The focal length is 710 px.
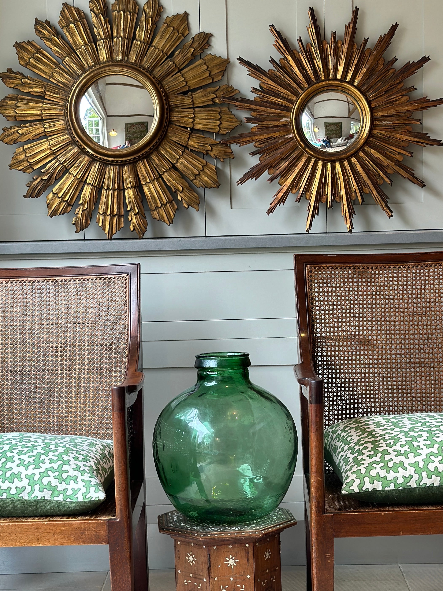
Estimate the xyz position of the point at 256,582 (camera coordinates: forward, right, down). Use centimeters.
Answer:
(152, 8, 62)

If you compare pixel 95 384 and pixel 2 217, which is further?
pixel 2 217

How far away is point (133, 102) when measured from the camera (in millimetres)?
2203

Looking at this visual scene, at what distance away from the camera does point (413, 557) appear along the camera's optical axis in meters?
2.18

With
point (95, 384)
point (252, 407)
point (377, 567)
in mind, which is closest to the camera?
point (252, 407)

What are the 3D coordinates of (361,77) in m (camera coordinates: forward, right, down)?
(2.21, 0.43, -0.66)

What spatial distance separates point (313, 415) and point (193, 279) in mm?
832

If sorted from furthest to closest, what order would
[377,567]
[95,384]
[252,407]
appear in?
[377,567] > [95,384] > [252,407]

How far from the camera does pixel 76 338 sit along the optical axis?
73.6 inches

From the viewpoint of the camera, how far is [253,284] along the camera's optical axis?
2.14 m

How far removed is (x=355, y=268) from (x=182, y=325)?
0.55 meters

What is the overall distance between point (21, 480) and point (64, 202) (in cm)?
105

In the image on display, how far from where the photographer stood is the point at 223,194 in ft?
7.42

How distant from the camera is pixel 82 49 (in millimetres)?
2197

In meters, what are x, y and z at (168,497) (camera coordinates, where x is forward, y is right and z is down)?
(1.79, -0.14, 0.51)

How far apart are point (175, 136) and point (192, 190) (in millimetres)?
172

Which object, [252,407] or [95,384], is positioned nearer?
[252,407]

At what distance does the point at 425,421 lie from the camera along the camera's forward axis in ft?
5.12

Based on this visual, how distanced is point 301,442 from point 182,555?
2.41 ft

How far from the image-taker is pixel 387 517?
54.6 inches

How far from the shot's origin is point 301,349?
180 centimetres

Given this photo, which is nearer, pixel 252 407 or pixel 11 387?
pixel 252 407

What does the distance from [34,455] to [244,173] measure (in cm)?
117
